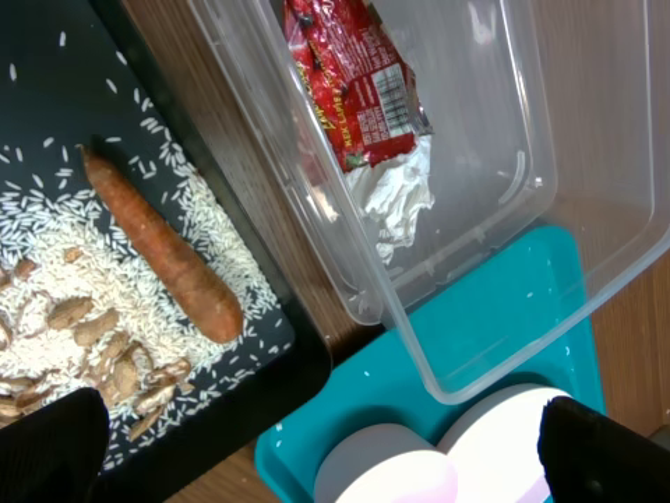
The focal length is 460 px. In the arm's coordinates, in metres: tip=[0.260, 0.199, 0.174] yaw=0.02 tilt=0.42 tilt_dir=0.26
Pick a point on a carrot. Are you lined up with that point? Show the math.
Carrot: at (164, 245)
Going straight down, the gripper lands at: (194, 206)
Gap right in the picture: about -0.019 m
Gap up in the picture: about -0.015 m
Picture right, in the arm's axes = (cos(yaw), sin(yaw)) = (cos(0.02), sin(0.02)) = (1.000, 0.020)
Picture up, in the arm's axes = (-sin(yaw), cos(yaw)) = (-0.020, 1.000)
Move = gap right * picture right + gap up * picture up = -0.019 * (1.000, 0.020) + (-0.015) * (-0.020, 1.000) = (-0.019, -0.015) m
New position = tip + move = (0.260, 0.199) + (-0.019, -0.015) = (0.241, 0.184) m
Distance to move = sqrt((-0.019)^2 + (-0.015)^2) = 0.024 m
Lined up (within 0.02 m)? 0.024 >= 0.02, so no
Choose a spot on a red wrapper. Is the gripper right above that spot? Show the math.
Red wrapper: at (352, 71)
Going straight down, the gripper lands at: (194, 206)
Gap right in the picture: about 0.075 m
Gap up in the picture: about 0.071 m
Picture right, in the arm's axes = (cos(yaw), sin(yaw)) = (cos(0.02), sin(0.02)) = (1.000, 0.020)
Picture up, in the arm's axes = (-sin(yaw), cos(yaw)) = (-0.020, 1.000)
Move = gap right * picture right + gap up * picture up = 0.075 * (1.000, 0.020) + 0.071 * (-0.020, 1.000) = (0.074, 0.072) m
New position = tip + move = (0.260, 0.199) + (0.074, 0.072) = (0.334, 0.271) m
Distance to move = sqrt(0.074^2 + 0.072^2) = 0.103 m
Lined up (within 0.02 m)? 0.103 >= 0.02, so no
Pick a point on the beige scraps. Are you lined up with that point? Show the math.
Beige scraps: at (70, 312)
Going straight down, the gripper lands at: (194, 206)
Gap right in the picture: about -0.070 m
Gap up in the picture: about -0.049 m
Picture right, in the arm's axes = (cos(yaw), sin(yaw)) = (cos(0.02), sin(0.02)) = (1.000, 0.020)
Picture up, in the arm's axes = (-sin(yaw), cos(yaw)) = (-0.020, 1.000)
Move = gap right * picture right + gap up * picture up = -0.070 * (1.000, 0.020) + (-0.049) * (-0.020, 1.000) = (-0.069, -0.050) m
New position = tip + move = (0.260, 0.199) + (-0.069, -0.050) = (0.191, 0.149) m
Distance to move = sqrt((-0.069)^2 + (-0.050)^2) = 0.085 m
Lined up (within 0.02 m)? 0.085 >= 0.02, so no
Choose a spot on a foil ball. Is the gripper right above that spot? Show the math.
Foil ball: at (397, 196)
Going straight down, the gripper lands at: (194, 206)
Gap right in the picture: about 0.103 m
Gap up in the picture: about 0.006 m
Picture right, in the arm's axes = (cos(yaw), sin(yaw)) = (cos(0.02), sin(0.02)) = (1.000, 0.020)
Picture up, in the arm's axes = (-sin(yaw), cos(yaw)) = (-0.020, 1.000)
Move = gap right * picture right + gap up * picture up = 0.103 * (1.000, 0.020) + 0.006 * (-0.020, 1.000) = (0.103, 0.008) m
New position = tip + move = (0.260, 0.199) + (0.103, 0.008) = (0.363, 0.207) m
Distance to move = sqrt(0.103^2 + 0.008^2) = 0.103 m
Lined up (within 0.02 m)? 0.103 >= 0.02, so no
